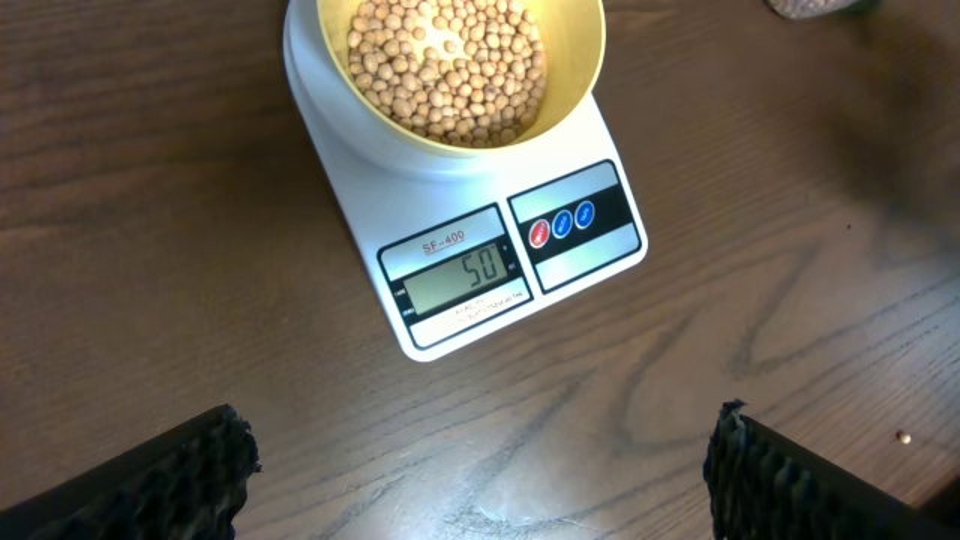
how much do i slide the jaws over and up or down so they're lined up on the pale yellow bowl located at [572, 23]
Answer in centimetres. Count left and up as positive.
(-4.1, 7.6)
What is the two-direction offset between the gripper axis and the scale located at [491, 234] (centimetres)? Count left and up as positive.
(-0.4, -2.3)
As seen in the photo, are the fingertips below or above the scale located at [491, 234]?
below
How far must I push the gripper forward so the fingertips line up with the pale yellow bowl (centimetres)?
18.5
